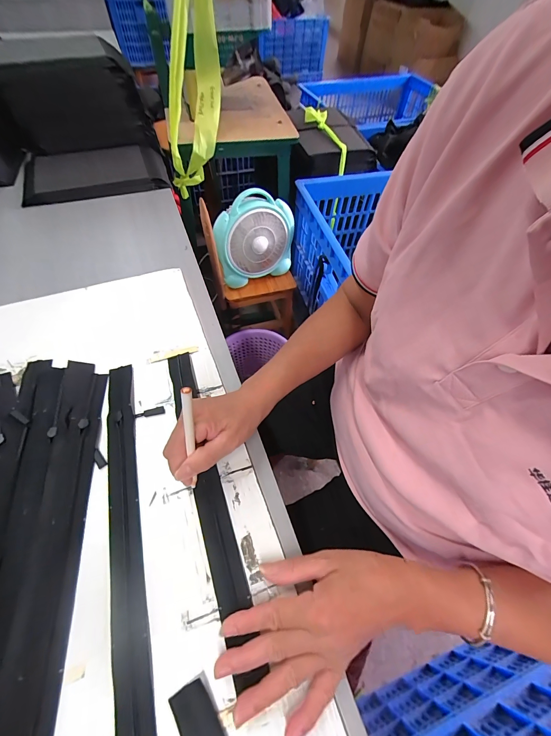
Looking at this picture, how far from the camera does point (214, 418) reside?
31.5 centimetres

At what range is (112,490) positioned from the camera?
33.8 cm

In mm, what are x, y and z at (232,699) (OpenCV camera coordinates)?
(-35, 271, 256)

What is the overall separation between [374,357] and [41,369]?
417mm

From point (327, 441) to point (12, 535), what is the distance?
42.9cm

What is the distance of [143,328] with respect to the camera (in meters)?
0.591

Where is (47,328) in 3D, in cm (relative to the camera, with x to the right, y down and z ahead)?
(-37.5, -6.6, 51.4)

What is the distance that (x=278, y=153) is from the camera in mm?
850

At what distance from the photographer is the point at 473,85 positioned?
7.83 inches

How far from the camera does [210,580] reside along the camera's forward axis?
30.1 cm

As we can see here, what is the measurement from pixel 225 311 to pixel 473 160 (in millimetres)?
818

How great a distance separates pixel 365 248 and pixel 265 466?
0.890ft

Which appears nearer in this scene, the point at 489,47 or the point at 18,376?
the point at 489,47

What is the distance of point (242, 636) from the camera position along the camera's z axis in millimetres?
265

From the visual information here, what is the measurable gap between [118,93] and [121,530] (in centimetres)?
81.8

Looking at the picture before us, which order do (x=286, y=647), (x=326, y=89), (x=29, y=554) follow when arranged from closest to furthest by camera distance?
1. (x=286, y=647)
2. (x=29, y=554)
3. (x=326, y=89)

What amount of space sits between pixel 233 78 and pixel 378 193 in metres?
0.553

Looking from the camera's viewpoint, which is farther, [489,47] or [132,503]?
[132,503]

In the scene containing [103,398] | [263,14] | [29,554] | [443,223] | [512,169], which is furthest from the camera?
[263,14]

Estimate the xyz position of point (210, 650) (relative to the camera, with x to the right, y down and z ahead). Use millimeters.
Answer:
(-57, 244, 271)

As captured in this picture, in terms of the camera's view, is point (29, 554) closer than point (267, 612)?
No

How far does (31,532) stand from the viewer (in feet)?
0.989

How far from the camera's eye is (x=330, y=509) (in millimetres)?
494
